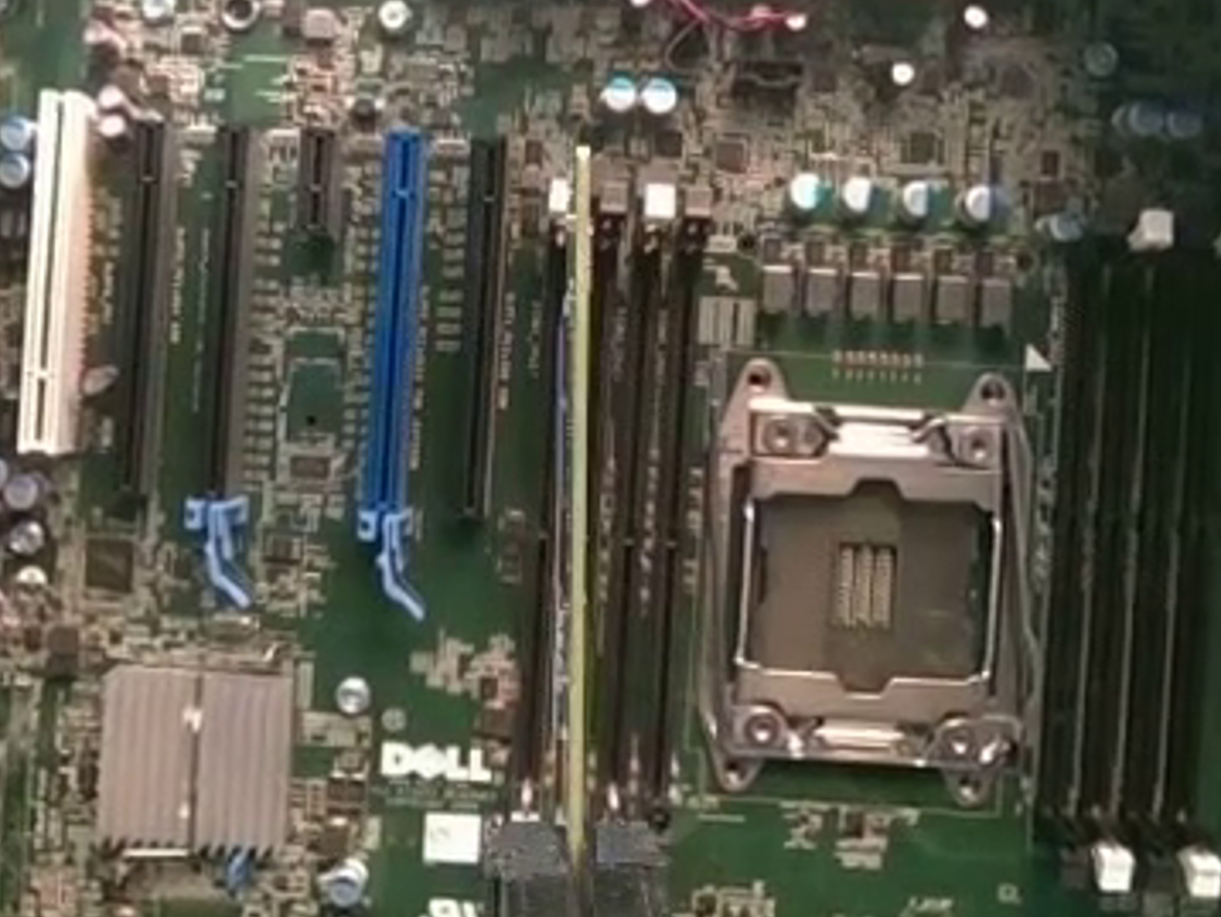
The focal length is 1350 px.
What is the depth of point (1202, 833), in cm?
31.5
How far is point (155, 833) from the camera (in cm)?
32.0
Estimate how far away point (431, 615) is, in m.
0.327
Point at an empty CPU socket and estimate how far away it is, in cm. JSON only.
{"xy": [857, 581], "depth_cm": 32.1}
